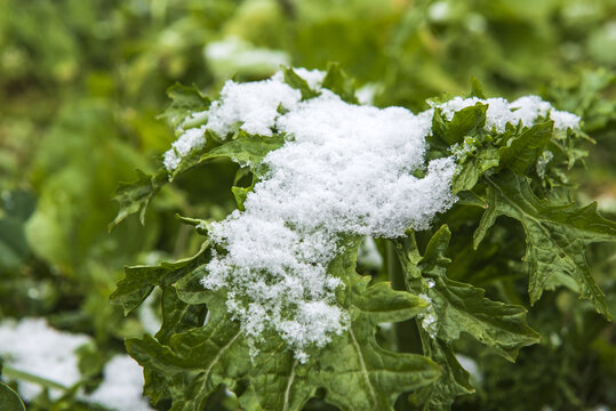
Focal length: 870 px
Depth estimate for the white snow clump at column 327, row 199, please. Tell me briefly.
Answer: Measured from the camera, the white snow clump at column 327, row 199 is 33.7 cm away.
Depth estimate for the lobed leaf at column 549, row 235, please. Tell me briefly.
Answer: Measured from the camera, the lobed leaf at column 549, row 235 is 33.8 cm away.
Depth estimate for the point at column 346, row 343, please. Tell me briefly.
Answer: Measured from the camera, the point at column 346, row 343 is 31.7 cm away.
